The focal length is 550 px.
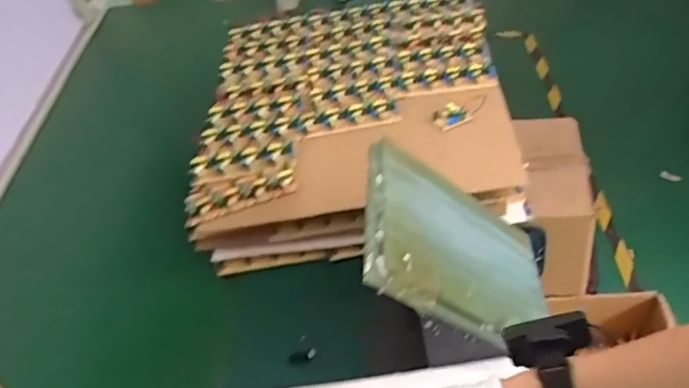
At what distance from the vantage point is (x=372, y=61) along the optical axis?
0.902 metres

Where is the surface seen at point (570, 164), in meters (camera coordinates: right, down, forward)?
(0.489, -0.066, 1.142)

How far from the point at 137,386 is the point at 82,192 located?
20.94 inches

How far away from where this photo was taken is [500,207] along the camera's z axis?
0.711 m

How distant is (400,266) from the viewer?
18.91 inches

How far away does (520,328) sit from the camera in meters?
0.425

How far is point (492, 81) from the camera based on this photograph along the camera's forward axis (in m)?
0.829

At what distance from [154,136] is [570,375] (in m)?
1.105

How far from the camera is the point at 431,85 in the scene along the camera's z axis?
2.770 feet

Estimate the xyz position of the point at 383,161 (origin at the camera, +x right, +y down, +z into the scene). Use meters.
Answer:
(0.041, -0.032, 0.559)

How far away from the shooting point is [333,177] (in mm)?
744

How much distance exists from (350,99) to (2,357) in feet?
1.844

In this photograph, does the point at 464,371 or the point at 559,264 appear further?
the point at 559,264

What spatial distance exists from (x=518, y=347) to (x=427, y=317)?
11.7cm

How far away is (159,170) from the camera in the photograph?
4.268 ft

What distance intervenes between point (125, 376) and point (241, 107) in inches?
16.24

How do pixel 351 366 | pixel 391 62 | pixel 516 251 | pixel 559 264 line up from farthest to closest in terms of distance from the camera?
pixel 559 264, pixel 391 62, pixel 351 366, pixel 516 251

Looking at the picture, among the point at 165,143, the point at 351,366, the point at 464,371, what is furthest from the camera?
the point at 165,143

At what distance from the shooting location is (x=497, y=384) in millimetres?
397

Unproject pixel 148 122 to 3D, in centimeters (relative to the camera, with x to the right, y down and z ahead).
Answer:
(-40.4, -14.6, 130.9)

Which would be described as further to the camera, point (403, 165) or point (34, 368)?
point (34, 368)

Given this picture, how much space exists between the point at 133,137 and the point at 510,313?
98.2 cm

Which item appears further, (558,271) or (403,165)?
(558,271)
